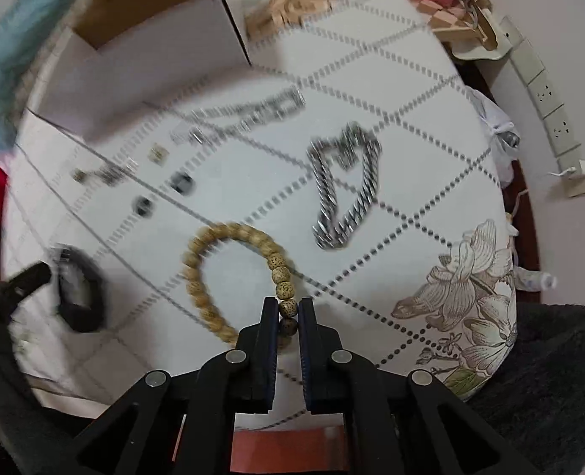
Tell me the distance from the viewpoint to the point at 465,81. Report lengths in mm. 526 millimetres.
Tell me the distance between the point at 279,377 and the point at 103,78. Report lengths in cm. 26.2 centimetres.
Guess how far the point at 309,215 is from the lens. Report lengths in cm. 16.4 centimetres.
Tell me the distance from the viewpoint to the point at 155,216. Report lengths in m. 0.179 metres.
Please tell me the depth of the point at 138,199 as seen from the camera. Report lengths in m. 0.183 metres.
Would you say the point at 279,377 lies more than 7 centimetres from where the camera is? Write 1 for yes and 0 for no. 1
